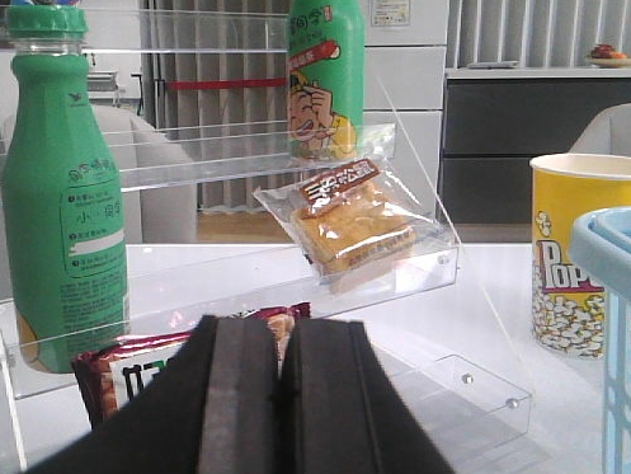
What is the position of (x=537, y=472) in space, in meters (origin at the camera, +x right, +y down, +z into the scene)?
(0.153, 0.162, 0.447)

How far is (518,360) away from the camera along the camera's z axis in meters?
0.599

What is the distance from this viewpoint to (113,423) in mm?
78

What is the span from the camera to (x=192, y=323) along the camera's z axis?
378 millimetres

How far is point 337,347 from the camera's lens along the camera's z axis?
4.18 inches

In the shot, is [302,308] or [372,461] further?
[302,308]

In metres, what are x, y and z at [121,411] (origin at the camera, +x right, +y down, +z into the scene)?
(-0.025, 0.023, 0.081)

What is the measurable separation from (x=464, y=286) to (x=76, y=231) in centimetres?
55.3

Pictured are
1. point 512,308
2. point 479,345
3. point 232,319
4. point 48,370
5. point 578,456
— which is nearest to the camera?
point 232,319

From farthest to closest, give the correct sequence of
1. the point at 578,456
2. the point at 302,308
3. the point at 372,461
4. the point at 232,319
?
1. the point at 578,456
2. the point at 302,308
3. the point at 232,319
4. the point at 372,461

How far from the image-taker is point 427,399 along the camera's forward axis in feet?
1.752

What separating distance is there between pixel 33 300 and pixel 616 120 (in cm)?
170.6

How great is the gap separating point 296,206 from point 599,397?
0.302 meters

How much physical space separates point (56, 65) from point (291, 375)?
0.285 metres

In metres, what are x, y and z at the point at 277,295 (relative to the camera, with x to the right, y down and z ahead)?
(-0.025, 0.039, 0.414)

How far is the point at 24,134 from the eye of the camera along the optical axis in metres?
0.331

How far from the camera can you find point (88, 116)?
346 millimetres

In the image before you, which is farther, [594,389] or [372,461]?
[594,389]

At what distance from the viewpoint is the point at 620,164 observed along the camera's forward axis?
2.070 ft

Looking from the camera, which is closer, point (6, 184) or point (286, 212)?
point (6, 184)

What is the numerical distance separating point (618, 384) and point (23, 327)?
0.334 m

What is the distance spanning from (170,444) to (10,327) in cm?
33.7

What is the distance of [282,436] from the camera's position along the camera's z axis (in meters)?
0.084
